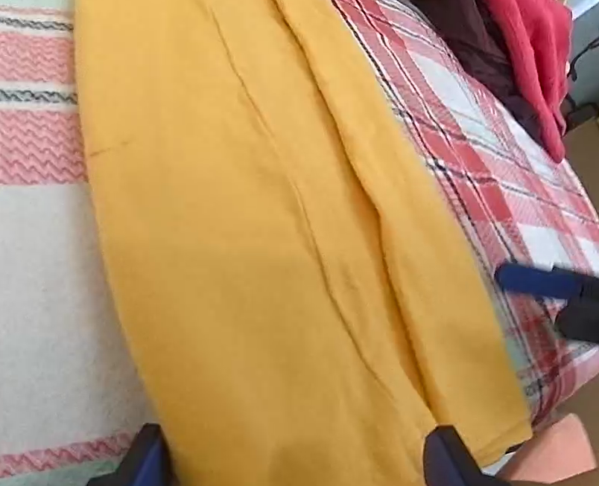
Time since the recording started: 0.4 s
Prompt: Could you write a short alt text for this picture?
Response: A piece of yellow fabric lies across patterned cloth, with dark gripper tips at the bottom edge.

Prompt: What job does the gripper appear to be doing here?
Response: It seems to be handling or folding a piece of cloth.

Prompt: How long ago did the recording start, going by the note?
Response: The recording started 0.4 s ago.

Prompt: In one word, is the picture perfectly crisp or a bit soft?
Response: Soft

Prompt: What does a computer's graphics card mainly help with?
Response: Rendering images and video

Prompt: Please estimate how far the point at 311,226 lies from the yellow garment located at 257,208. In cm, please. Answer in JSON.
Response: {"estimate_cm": 2.5}

